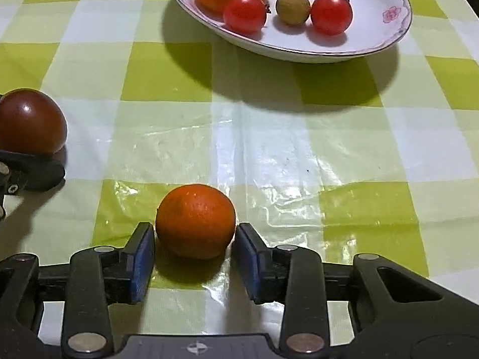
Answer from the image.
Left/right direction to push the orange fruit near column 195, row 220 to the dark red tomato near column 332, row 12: right.
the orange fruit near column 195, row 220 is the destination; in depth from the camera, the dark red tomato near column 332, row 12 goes closer
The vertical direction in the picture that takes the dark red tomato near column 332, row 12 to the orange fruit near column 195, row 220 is down.
